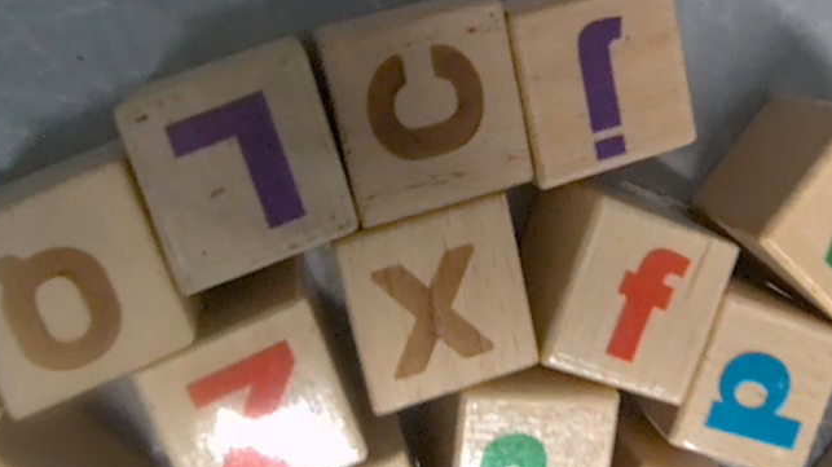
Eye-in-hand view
- Quick check: is the wooden block located at (232, 152) more than 0.5 inches wide? Answer in JSON.
- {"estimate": true}
- Tell me: right or left, which way does the wooden block located at (232, 152) have to move to be centred across the width of the photo? Answer in JSON.
- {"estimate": "right"}
